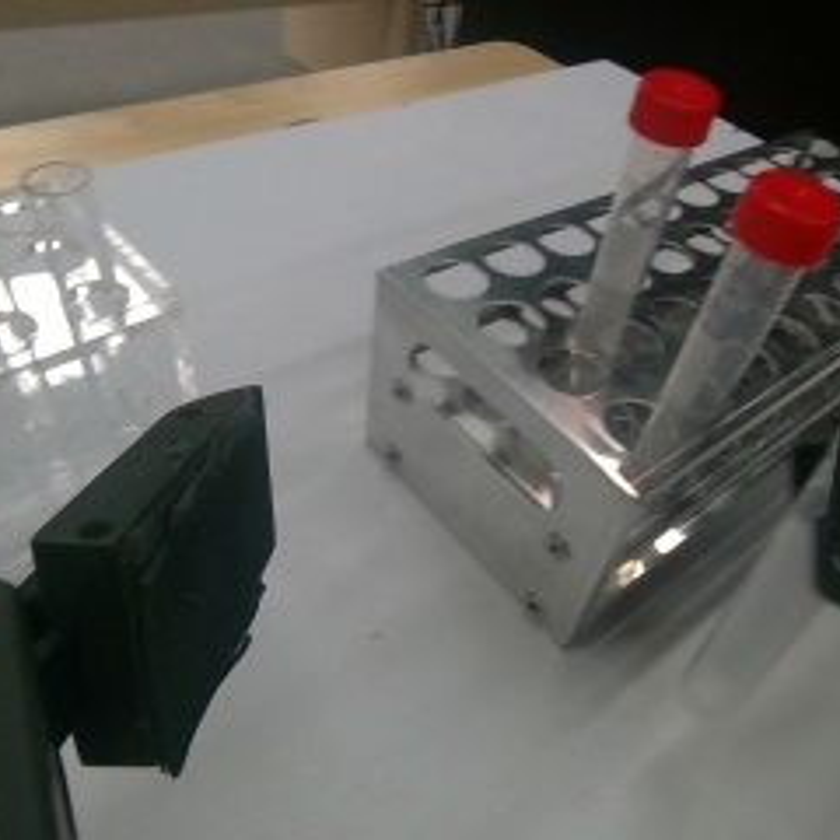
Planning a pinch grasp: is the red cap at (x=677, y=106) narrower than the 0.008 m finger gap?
No
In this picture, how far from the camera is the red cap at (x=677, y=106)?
Depth: 0.18 m.
